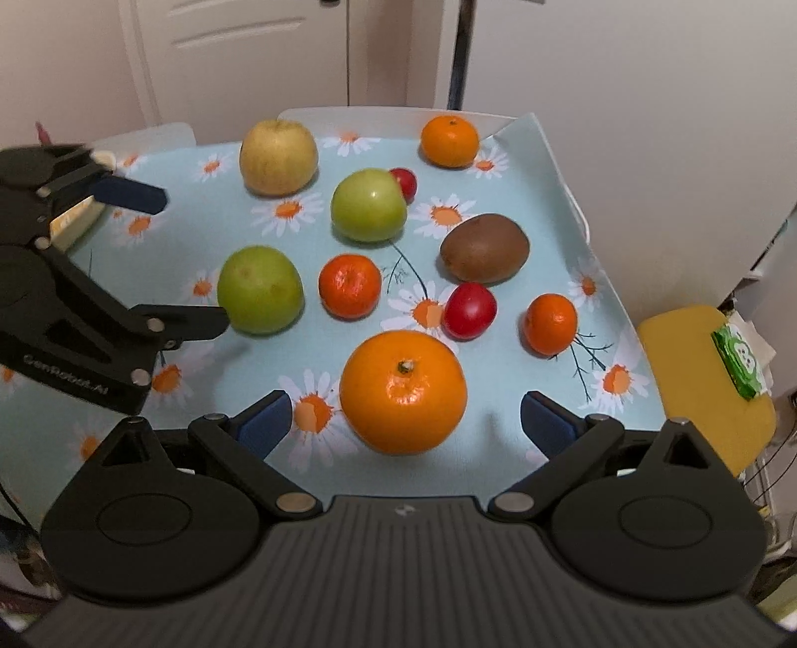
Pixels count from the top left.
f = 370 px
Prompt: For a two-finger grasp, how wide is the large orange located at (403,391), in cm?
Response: 6.0

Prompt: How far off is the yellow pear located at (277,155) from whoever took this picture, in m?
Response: 0.278

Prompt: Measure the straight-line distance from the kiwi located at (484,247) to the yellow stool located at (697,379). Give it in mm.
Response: 684

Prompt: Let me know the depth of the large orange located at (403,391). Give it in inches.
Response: 6.2

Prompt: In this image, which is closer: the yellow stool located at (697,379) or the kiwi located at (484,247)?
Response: kiwi

